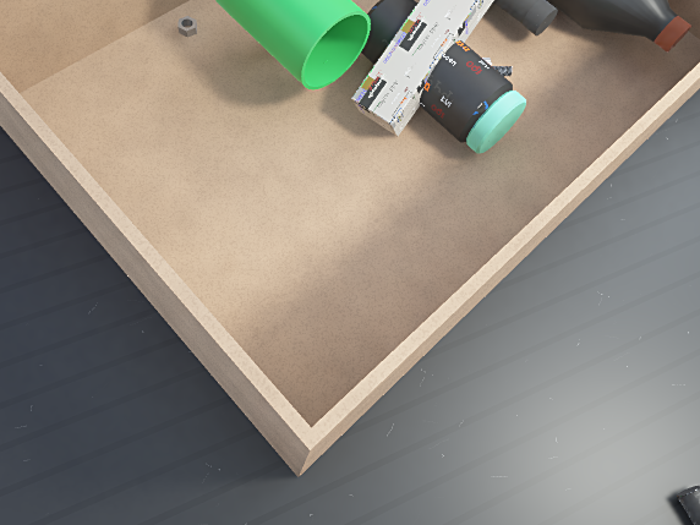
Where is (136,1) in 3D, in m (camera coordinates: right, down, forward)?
(-0.190, -0.231, 0.541)

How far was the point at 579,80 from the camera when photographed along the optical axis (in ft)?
1.97

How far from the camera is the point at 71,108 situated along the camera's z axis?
0.53m

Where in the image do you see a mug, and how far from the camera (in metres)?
(290, 7), 0.460 metres

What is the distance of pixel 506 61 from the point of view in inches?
23.58

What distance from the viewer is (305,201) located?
51.6 centimetres

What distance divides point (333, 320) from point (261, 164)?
150 mm

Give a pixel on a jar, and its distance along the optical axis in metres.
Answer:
(452,82), 0.507 metres

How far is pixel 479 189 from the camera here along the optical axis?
1.768 ft

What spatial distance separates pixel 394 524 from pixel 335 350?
0.414ft

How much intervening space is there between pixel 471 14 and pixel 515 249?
267 millimetres

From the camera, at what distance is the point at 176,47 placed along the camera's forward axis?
563 millimetres

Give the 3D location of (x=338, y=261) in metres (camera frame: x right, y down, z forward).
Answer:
(-0.009, -0.001, 0.499)

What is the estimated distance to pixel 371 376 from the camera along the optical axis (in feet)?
0.97

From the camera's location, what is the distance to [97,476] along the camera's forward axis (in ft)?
1.39
